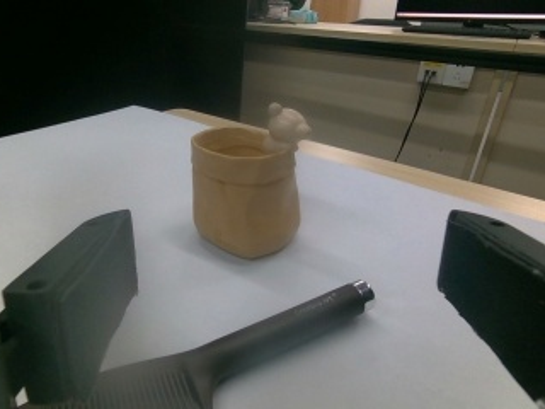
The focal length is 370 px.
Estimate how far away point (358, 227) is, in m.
0.311
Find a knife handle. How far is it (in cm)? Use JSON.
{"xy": [293, 317], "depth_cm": 19.9}
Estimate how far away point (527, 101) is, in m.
1.150
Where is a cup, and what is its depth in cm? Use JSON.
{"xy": [246, 203], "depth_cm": 24.8}
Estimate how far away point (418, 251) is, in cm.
28.4
